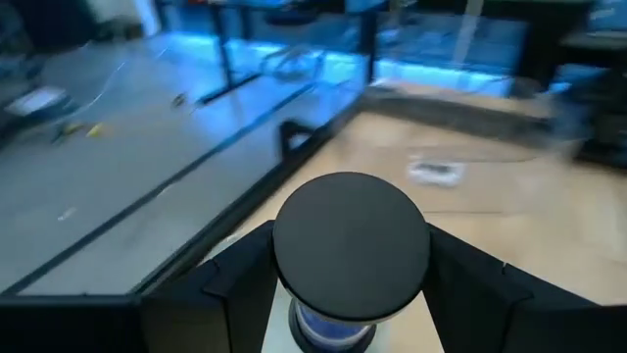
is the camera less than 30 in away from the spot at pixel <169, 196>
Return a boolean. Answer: false
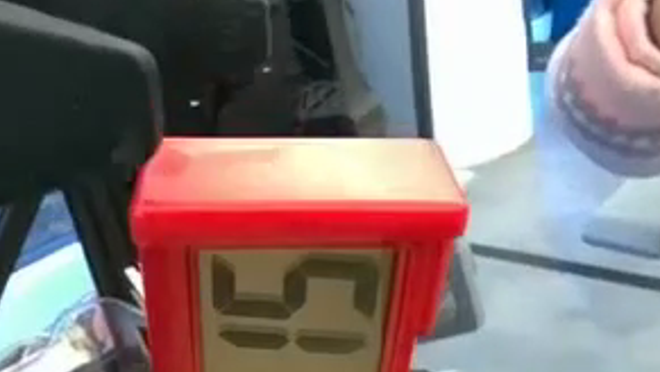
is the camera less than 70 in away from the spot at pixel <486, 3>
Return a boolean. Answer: false
